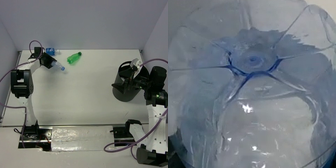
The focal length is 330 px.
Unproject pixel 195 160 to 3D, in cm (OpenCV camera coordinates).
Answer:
(-1.5, 2.1, 9.3)

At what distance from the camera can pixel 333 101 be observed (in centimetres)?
9.6

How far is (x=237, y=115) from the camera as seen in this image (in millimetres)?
89

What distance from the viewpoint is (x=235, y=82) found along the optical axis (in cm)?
9.3

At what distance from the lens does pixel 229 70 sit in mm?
95

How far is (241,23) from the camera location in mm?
111

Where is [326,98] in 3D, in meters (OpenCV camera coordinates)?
(0.022, 0.004, 0.093)

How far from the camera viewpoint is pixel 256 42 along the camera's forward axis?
102 millimetres

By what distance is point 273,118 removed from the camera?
89 millimetres

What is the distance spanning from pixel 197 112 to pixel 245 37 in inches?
1.15

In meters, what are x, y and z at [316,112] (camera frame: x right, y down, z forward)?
(0.018, 0.008, 0.091)

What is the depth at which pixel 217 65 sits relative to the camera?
0.10m

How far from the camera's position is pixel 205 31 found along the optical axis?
0.11 meters
